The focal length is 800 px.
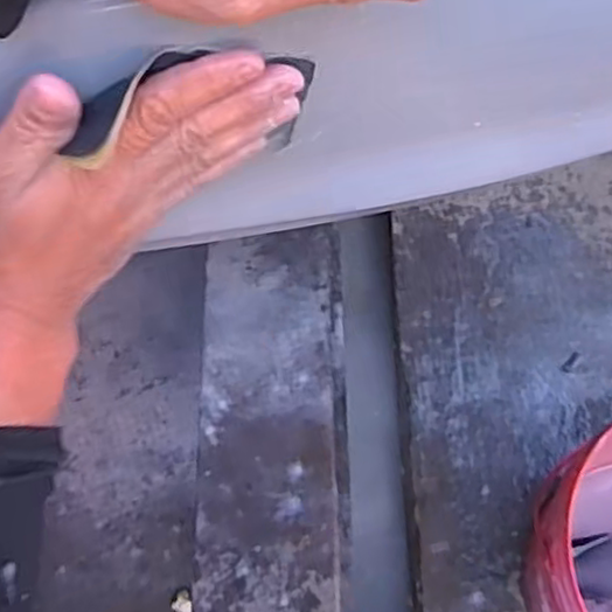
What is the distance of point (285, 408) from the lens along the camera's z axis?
76.7cm

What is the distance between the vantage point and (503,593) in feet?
3.497

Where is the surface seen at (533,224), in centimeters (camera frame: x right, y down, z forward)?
(37.6, -13.5, 128.0)

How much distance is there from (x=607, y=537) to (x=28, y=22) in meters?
0.919

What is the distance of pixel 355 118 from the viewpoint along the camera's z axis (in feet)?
1.216

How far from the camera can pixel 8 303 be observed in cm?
35.0

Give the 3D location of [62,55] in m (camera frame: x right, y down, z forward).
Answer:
(-0.093, -0.097, 0.310)

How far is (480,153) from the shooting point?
0.410 meters

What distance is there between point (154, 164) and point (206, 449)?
0.463 m

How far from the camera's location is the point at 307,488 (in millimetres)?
727

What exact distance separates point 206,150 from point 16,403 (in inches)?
5.31

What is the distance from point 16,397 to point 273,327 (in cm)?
45.9

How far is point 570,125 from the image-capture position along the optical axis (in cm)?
40.7

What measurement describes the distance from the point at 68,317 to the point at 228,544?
1.339ft

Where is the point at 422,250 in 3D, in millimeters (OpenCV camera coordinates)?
(191, -92, 1269)

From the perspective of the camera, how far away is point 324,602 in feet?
2.270

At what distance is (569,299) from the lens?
123.0 centimetres
